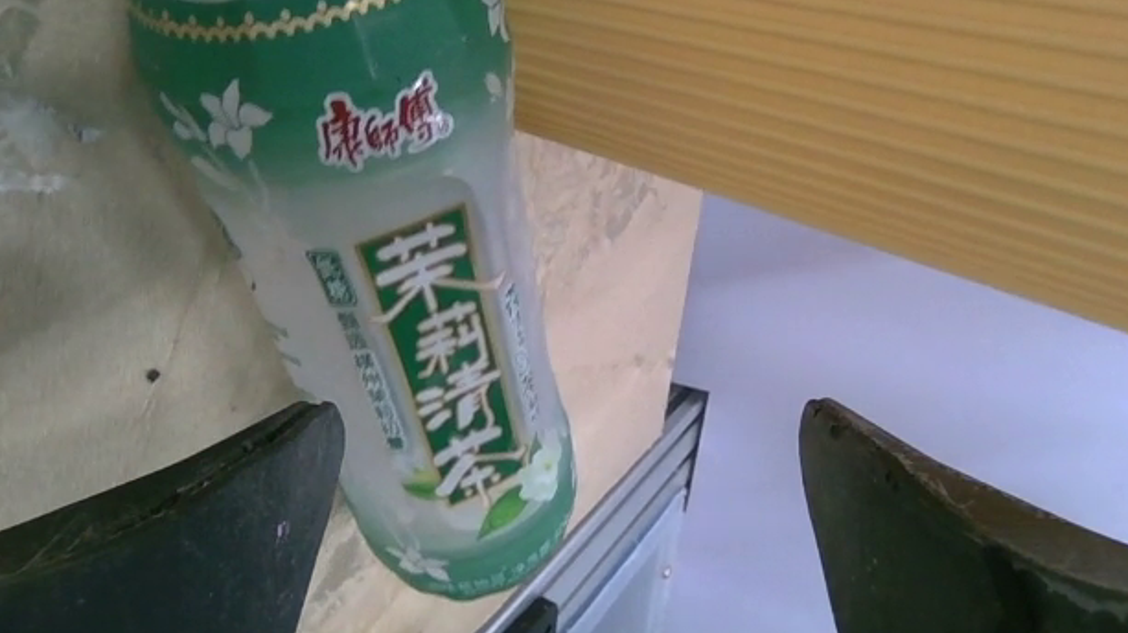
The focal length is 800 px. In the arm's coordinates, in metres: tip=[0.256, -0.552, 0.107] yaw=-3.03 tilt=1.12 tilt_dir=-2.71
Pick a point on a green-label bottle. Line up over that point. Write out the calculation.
Green-label bottle: at (389, 315)
Spot straight below the gripper: (419, 360)
Offset right in the image ≈ -0.005 m
Offset up in the image ≈ 0.013 m
Image right, in the arm's axes = (cos(yaw), sin(yaw)) = (cos(-3.03), sin(-3.03)) = (-0.994, -0.111)
Image up, in the arm's axes = (-sin(yaw), cos(yaw)) = (0.111, -0.994)
Move = offset right * image right + offset up * image up = -0.005 * (-0.994, -0.111) + 0.013 * (0.111, -0.994) = (0.006, -0.012) m
New position = tip + move = (0.256, -0.552) + (0.006, -0.012) = (0.262, -0.564) m
Distance to move = sqrt(0.006^2 + (-0.012)^2) = 0.013 m
Lined up before moving (within 0.02 m)? 0.013 < 0.02, so yes
